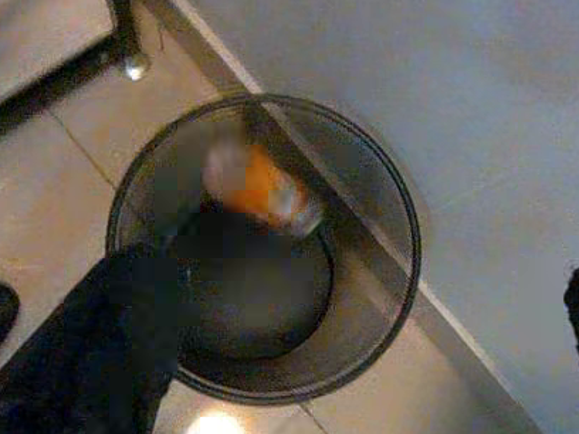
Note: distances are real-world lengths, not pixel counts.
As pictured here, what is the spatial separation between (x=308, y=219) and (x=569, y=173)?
0.323 meters

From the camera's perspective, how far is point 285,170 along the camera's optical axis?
634mm

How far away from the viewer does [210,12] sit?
62.7 centimetres

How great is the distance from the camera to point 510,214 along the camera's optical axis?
421 millimetres

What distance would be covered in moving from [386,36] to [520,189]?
145 mm

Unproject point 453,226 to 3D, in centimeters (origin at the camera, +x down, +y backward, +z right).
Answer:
(0.8, -49.5, 14.4)

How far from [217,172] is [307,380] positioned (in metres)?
0.230

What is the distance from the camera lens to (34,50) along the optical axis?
67.5 cm

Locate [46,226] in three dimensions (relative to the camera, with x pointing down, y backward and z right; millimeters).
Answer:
(11, -688, -281)

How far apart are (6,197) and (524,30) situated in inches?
23.50

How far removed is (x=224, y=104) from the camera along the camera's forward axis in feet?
1.725

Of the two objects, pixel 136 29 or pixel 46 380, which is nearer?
pixel 46 380

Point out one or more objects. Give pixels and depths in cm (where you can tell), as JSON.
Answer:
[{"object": "blurred orange-and-white bottle", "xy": [261, 192], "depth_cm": 59.3}, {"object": "black mesh wastebasket", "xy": [372, 322]}]

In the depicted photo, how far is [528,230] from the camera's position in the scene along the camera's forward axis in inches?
16.38

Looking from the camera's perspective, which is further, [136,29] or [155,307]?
[136,29]

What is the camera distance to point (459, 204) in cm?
46.6

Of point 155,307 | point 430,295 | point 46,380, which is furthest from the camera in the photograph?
point 430,295

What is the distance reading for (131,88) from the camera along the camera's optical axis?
2.461 ft
